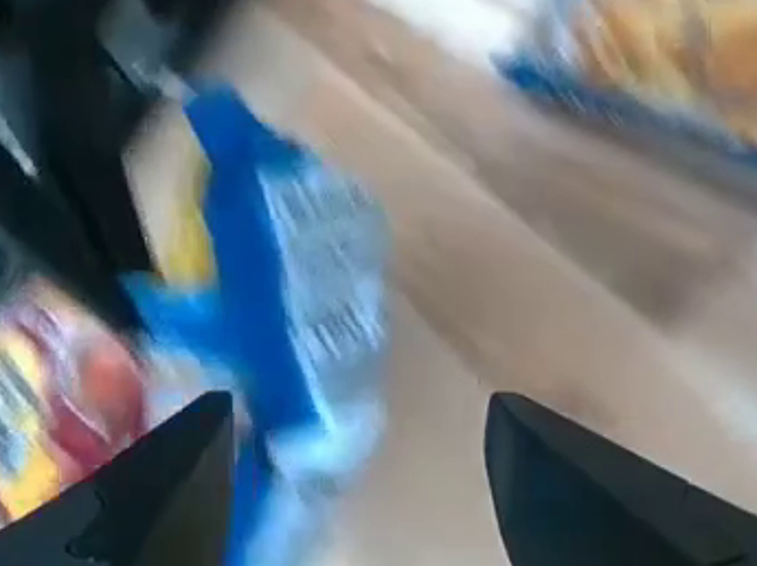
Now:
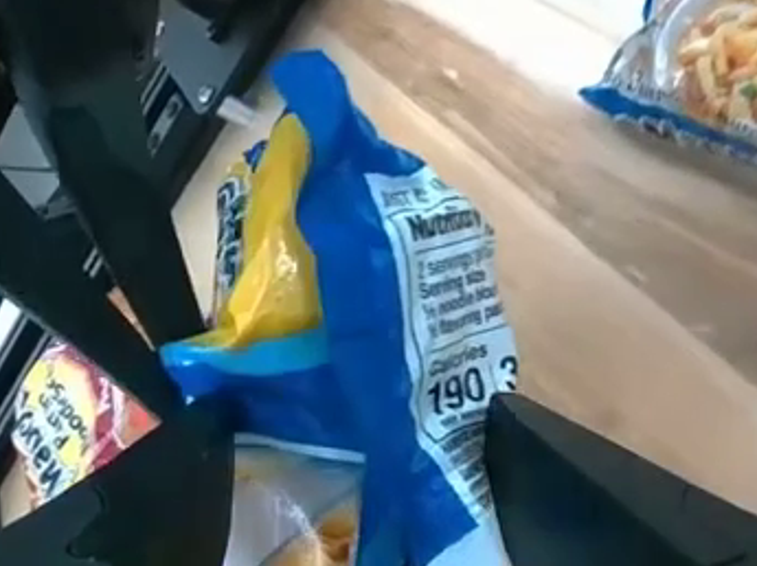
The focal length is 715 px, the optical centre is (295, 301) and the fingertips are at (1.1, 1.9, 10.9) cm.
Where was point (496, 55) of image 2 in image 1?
[422, 33]
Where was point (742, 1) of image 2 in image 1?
out of view
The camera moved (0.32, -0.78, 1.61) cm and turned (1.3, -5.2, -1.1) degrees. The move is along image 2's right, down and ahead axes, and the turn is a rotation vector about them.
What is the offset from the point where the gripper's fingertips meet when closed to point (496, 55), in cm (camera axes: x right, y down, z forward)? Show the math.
Same point in image 1: (422, 33)
Lens distortion: small
With the camera's turn undone = (422, 33) rotated by (-1.3, 5.2, 1.1) degrees = (494, 49)
Disparity in y = 49 - 55 = -6 px, too small to triangulate
Depth by eye ≈ 24.1 cm
Right of the camera = (x - centre x) · depth / focal length = (496 - 295) · 24.1 / 715 = 6.8 cm
Down from the camera = (y - centre y) · depth / focal length = (55 - 301) · 24.1 / 715 = -8.3 cm
From the fingertips = (right, down, depth) - fingertips = (6.8, -8.3, 24.1) - (1.1, 1.9, 10.9) = (5.7, -10.2, 13.2) cm
Would the fingertips close on that exact spot? no
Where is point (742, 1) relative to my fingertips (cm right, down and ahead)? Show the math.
Same point in image 1: out of view, so can't triangulate
Depth by eye ≈ 14.4 cm
Right of the camera = (x - centre x) · depth / focal length = (742 - 295) · 14.4 / 715 = 9.0 cm
Down from the camera = (y - centre y) · depth / focal length = (1 - 301) · 14.4 / 715 = -6.0 cm
From the fingertips = (right, down, depth) - fingertips = (9.0, -6.0, 14.4) - (1.1, 1.9, 10.9) = (7.9, -7.9, 3.5) cm
Would the fingertips close on that exact spot? no
